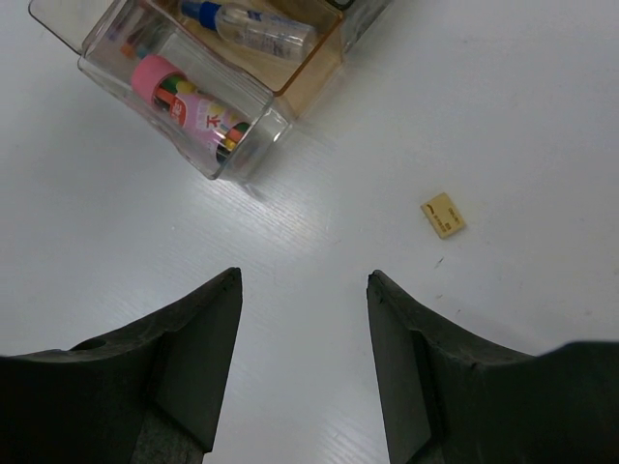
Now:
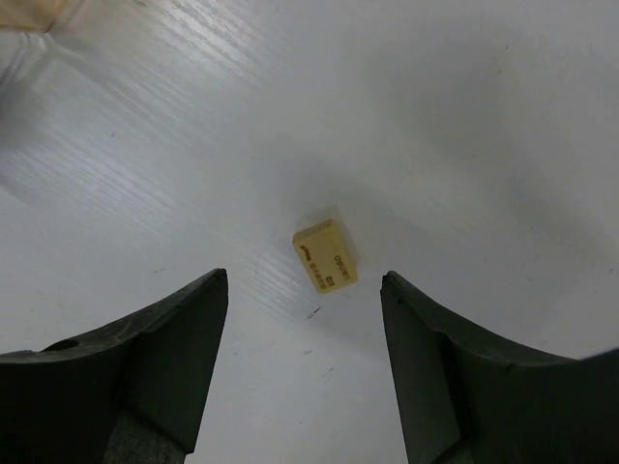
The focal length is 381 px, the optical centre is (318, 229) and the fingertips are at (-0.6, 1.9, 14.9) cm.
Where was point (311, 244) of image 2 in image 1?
[433, 204]
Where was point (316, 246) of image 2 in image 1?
[437, 205]
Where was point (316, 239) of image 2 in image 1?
[436, 201]
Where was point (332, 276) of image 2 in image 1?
[449, 223]
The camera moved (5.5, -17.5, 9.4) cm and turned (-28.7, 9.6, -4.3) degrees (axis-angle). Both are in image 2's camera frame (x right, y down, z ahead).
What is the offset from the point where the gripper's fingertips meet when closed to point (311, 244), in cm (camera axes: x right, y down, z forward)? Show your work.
In image 1: (433, 204)
Lens distortion: small
Without the rotation = (433, 204) rotated by (28.7, -9.6, 4.3) degrees = (388, 0)
Shift in y = 0 − 244 = -244 px
Pixels from centre = 0 − 229 = -229 px
Depth = (focal length × move down − pixels from centre × move ahead) / shift = (381 × (-17.5) − (-229) × 9.4) / (-244) = (-6667.5 − (-2152.6)) / (-244) = -4514.9 / (-244) = 18.5 cm
Right of the camera = (x − centre x) × depth / focal length = (311 − 318) × 18.5 / 381 = -0.3 cm
Down from the camera = (y − centre y) × depth / focal length = (244 − 229) × 18.5 / 381 = 0.7 cm
Offset = (right, down, depth) − fingertips = (-0.3, 0.7, 18.5) − (-0.6, 1.9, 14.9) = (0.3, -1.2, 3.6) cm
Would closing now pinch that exact spot? no
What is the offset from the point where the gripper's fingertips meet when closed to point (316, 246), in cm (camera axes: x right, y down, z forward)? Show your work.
In image 1: (437, 205)
Lens distortion: small
Without the rotation = (437, 205) rotated by (28.7, -9.6, 4.3) degrees = (392, 2)
Shift in y = 2 − 246 = -244 px
Pixels from centre = 2 − 229 = -227 px
Depth = (focal length × move down − pixels from centre × move ahead) / shift = (381 × (-17.5) − (-227) × 9.4) / (-244) = (-6667.5 − (-2133.8)) / (-244) = -4533.7 / (-244) = 18.6 cm
Right of the camera = (x − centre x) × depth / focal length = (316 − 318) × 18.6 / 381 = -0.1 cm
Down from the camera = (y − centre y) × depth / focal length = (246 − 229) × 18.6 / 381 = 0.8 cm
Offset = (right, down, depth) − fingertips = (-0.1, 0.8, 18.6) − (-0.6, 1.9, 14.9) = (0.5, -1.1, 3.7) cm
Would closing now pinch that exact spot? no
